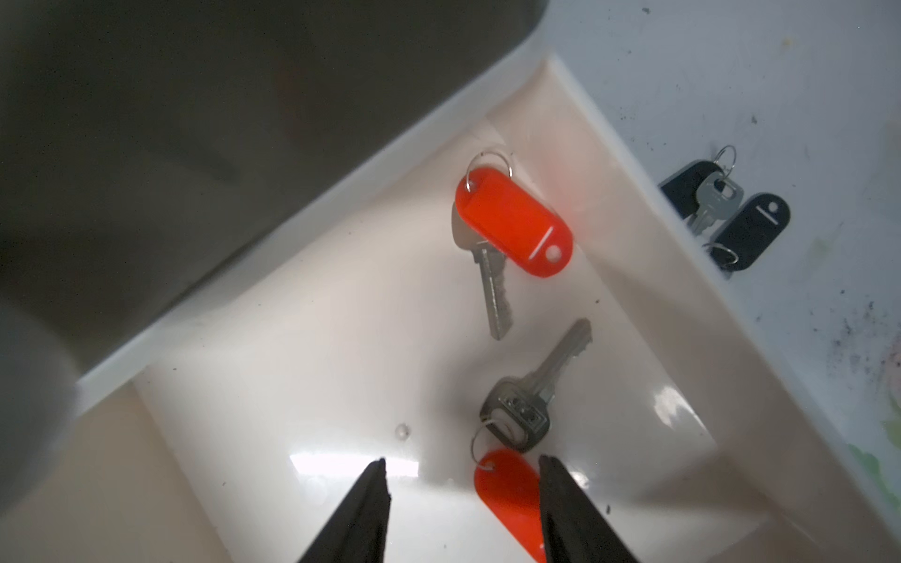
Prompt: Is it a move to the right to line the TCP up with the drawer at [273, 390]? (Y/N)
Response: N.

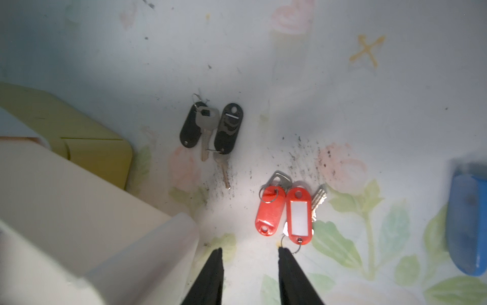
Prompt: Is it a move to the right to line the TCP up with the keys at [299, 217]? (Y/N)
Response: Y.

